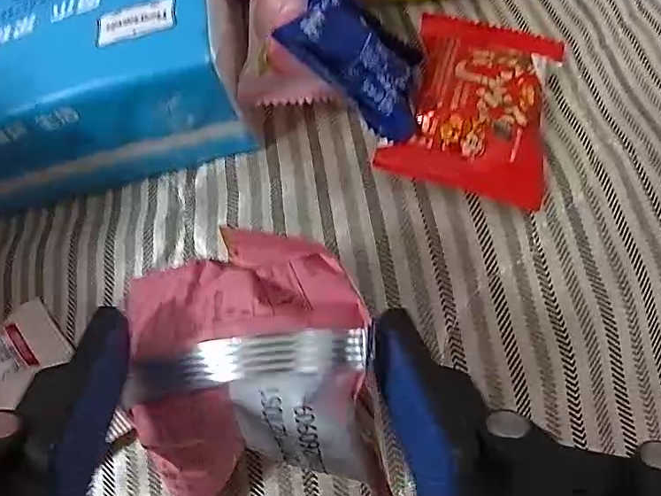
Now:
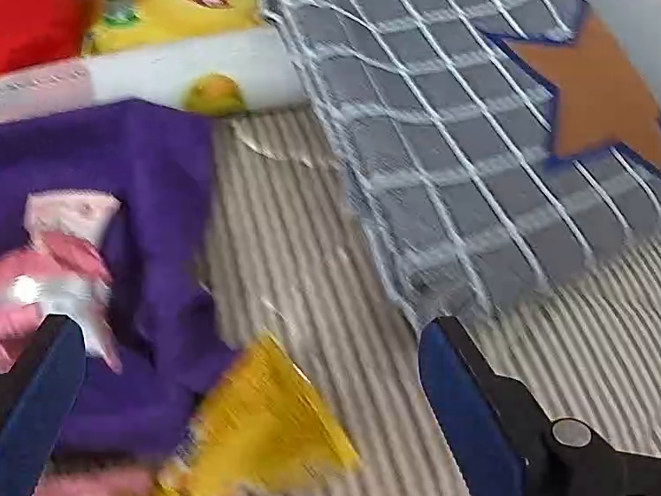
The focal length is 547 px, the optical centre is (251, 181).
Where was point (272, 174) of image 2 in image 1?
out of view
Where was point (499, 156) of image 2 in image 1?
out of view
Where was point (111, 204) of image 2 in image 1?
out of view
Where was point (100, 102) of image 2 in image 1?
out of view
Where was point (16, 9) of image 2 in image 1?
out of view
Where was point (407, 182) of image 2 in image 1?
out of view
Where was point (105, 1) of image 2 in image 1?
out of view
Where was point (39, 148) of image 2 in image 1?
out of view
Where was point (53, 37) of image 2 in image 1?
out of view
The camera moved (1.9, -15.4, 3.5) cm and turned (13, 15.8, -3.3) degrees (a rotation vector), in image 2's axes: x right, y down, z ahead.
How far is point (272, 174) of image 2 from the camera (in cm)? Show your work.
Match in image 1: out of view, so can't triangulate
Depth by eye ≈ 34.0 cm
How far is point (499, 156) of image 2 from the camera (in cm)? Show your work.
Match in image 1: out of view, so can't triangulate
Depth by eye ≈ 30.1 cm
